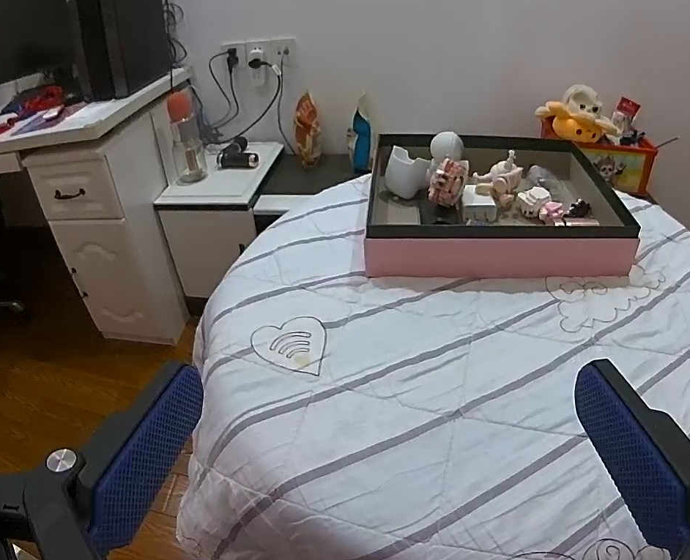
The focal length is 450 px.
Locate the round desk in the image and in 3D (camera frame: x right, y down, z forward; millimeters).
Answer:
[469, 411], at (89, 98, 312)

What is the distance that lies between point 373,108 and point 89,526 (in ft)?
4.619

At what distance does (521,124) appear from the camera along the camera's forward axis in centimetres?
129.7

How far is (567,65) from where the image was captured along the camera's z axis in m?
1.149

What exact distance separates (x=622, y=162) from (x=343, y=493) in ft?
4.007

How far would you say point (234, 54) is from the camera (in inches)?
49.85

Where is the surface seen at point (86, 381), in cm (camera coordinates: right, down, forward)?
(-83.1, 34.0, 125.6)

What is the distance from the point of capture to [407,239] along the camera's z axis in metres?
0.414

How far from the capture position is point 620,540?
0.214 metres

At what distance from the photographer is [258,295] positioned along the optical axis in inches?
16.82

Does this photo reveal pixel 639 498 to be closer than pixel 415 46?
Yes

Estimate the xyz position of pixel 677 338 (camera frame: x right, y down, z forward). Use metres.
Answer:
(0.304, 0.063, 0.334)

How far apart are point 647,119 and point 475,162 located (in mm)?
1092

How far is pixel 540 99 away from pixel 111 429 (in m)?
1.452

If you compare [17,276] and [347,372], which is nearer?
[347,372]

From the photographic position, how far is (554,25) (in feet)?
3.541

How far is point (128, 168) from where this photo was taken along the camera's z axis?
105.6cm

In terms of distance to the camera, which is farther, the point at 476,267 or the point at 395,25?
the point at 395,25
